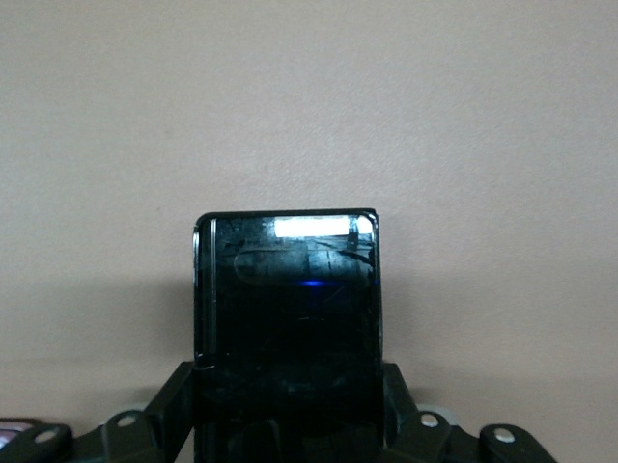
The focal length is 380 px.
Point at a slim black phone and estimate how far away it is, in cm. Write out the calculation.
Pixel: (288, 308)
Opposite edges: (195, 336), (380, 334)
Apparent size = √((380 - 195)² + (336 - 334)²) = 185 px
True size ≈ 6.8 cm
Distance from the camera = focal length × true size / apparent size = 380 × 6.8 / 185 = 14.0 cm
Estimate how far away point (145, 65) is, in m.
0.152
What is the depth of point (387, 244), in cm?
15.5
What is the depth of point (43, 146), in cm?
15.0
